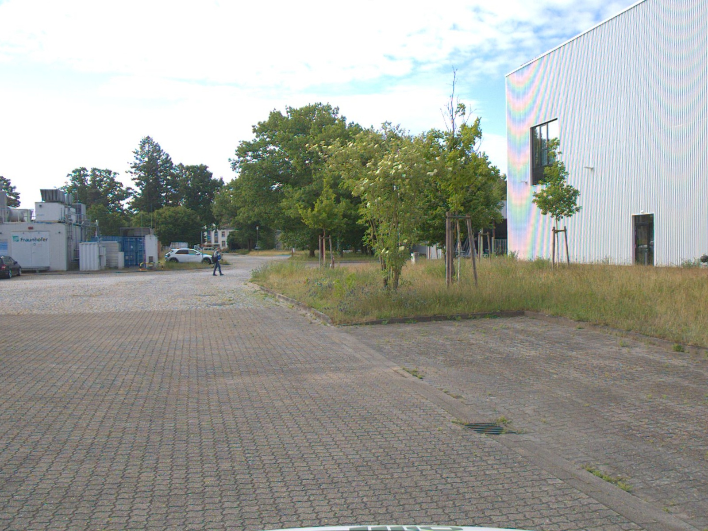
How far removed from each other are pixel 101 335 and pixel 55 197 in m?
47.1

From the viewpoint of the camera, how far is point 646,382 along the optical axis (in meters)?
8.43

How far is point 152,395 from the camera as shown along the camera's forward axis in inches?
325

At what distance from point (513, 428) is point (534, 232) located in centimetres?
4826

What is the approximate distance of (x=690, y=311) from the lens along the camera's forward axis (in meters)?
13.2

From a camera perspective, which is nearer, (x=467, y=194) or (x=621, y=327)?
(x=621, y=327)

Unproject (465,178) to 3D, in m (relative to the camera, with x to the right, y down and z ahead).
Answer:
(2.71, -2.02, 17.25)

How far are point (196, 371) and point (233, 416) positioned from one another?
9.12 feet

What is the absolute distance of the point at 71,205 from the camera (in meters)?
62.2

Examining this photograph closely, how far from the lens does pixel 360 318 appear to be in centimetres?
1503

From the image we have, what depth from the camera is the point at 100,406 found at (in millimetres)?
7694

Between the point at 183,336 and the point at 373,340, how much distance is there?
376 centimetres

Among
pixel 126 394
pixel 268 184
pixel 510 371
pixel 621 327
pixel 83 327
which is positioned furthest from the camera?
pixel 268 184

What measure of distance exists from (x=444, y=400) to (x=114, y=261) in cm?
5555

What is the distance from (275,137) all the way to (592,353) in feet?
233

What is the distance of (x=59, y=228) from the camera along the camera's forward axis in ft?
180

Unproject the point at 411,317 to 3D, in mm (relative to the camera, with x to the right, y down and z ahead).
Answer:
(1212, 1034, 14976)

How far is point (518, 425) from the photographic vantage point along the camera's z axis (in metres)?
6.69

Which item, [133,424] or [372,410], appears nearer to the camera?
[133,424]

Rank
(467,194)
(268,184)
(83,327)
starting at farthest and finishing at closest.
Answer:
(268,184) > (467,194) > (83,327)

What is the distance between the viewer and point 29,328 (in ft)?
49.4

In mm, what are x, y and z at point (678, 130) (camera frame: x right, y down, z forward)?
(17018, -6747, 37103)

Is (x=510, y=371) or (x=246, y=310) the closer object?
(x=510, y=371)
